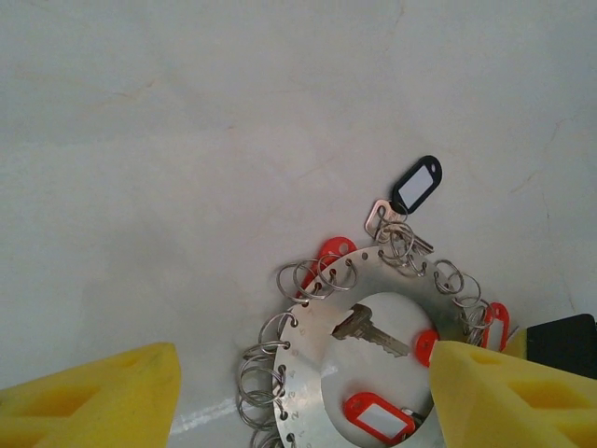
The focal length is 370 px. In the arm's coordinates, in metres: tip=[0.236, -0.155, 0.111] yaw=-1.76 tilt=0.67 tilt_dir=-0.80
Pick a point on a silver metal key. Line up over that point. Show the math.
Silver metal key: at (357, 326)
Spot straight below the gripper: (224, 310)
Error right in the image ≈ 0.075 m
Error up in the image ≈ -0.013 m
Image right, in the arm's axes = (cos(yaw), sin(yaw)) = (cos(-1.76), sin(-1.76)) = (-0.188, -0.982)
Image up, in the arm's axes = (-sin(yaw), cos(yaw)) = (0.982, -0.188)
Move = error right * image right + error up * image up = 0.075 * (-0.188, -0.982) + (-0.013) * (0.982, -0.188) = (-0.027, -0.071) m
New position = tip + move = (0.236, -0.155) + (-0.027, -0.071) = (0.209, -0.226) m
Distance to move = sqrt((-0.027)^2 + (-0.071)^2) = 0.076 m
Already lined up (within 0.02 m)? 0.076 >= 0.02, so no
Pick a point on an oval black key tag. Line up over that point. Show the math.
Oval black key tag: at (422, 179)
Spot straight below the gripper: (224, 310)
Error right in the image ≈ 0.123 m
Error up in the image ≈ 0.074 m
Image right, in the arm's axes = (cos(yaw), sin(yaw)) = (cos(-1.76), sin(-1.76)) = (-0.188, -0.982)
Image up, in the arm's axes = (-sin(yaw), cos(yaw)) = (0.982, -0.188)
Move = error right * image right + error up * image up = 0.123 * (-0.188, -0.982) + 0.074 * (0.982, -0.188) = (0.050, -0.135) m
New position = tip + move = (0.236, -0.155) + (0.050, -0.135) = (0.286, -0.290) m
Distance to move = sqrt(0.050^2 + (-0.135)^2) = 0.144 m
Already lined up (within 0.02 m)? 0.144 >= 0.02, so no
